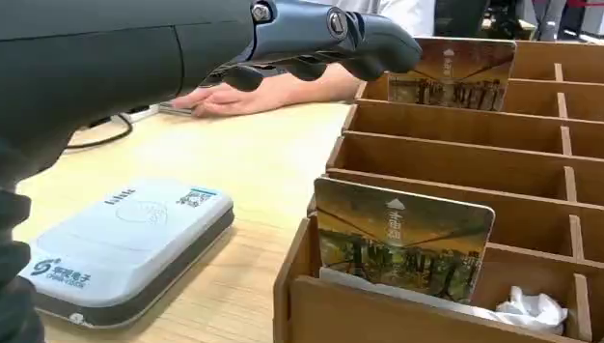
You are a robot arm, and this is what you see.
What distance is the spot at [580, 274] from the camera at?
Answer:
130 mm
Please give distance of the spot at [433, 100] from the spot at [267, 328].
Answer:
136 mm
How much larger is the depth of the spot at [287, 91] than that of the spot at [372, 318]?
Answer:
413 mm
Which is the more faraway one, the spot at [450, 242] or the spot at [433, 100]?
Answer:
the spot at [433, 100]
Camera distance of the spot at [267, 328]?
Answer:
208 mm
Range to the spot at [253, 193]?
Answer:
340 mm
